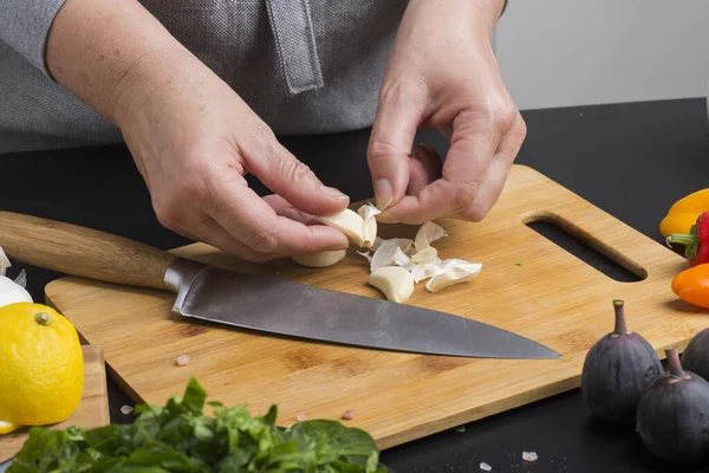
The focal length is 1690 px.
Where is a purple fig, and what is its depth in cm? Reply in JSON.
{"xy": [618, 371], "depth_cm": 80.4}
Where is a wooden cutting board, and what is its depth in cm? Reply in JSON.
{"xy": [405, 378], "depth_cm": 86.3}
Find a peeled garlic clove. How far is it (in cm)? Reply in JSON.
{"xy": [453, 273], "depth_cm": 94.0}
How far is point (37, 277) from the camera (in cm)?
98.0
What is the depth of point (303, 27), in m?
1.024
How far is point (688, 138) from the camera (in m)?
1.133
